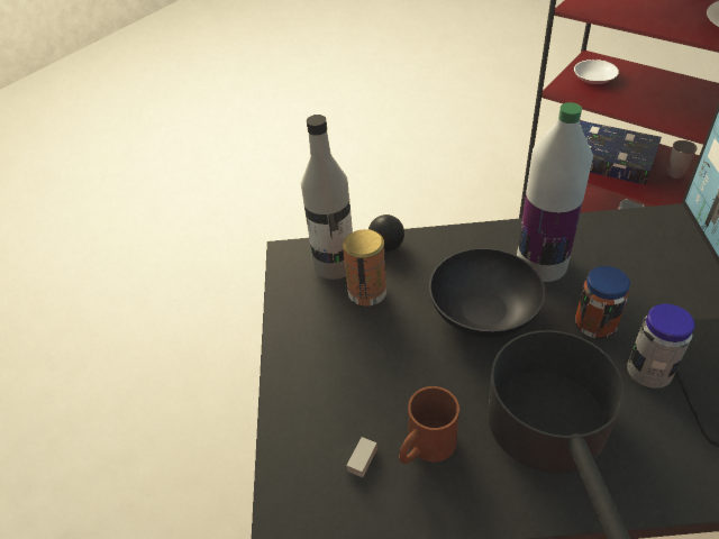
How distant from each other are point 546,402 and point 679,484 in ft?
0.636

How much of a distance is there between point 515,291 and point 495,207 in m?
1.340

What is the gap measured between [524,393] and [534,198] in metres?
0.299

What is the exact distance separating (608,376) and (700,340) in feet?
0.690

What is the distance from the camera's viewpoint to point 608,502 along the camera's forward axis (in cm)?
72.1

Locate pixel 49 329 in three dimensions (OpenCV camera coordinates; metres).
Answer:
(-0.996, 0.193, 2.093)

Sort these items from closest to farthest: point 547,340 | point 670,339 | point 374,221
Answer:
1. point 670,339
2. point 547,340
3. point 374,221

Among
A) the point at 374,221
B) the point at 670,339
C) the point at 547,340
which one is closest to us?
the point at 670,339

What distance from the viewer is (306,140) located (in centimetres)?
275.4

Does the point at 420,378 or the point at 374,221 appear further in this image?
the point at 374,221

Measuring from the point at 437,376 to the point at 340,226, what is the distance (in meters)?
0.289

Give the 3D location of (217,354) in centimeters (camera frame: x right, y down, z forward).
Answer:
(-43.2, 25.8, 197.8)

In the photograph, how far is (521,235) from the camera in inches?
42.73

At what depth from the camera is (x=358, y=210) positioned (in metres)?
2.411

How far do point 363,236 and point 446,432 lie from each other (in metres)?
0.347

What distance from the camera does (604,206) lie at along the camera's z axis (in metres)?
2.324

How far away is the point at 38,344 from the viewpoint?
2052 millimetres

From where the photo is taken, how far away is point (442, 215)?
2.363m

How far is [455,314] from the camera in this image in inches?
41.87

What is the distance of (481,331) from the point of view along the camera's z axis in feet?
3.202

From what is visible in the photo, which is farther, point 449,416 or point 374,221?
point 374,221

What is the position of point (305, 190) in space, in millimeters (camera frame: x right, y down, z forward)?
(-86, -125, 1025)
